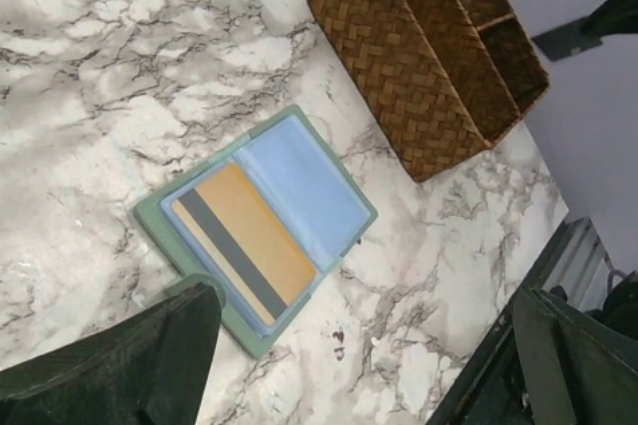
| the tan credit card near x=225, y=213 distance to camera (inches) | 11.8 |
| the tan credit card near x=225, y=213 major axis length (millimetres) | 87 |
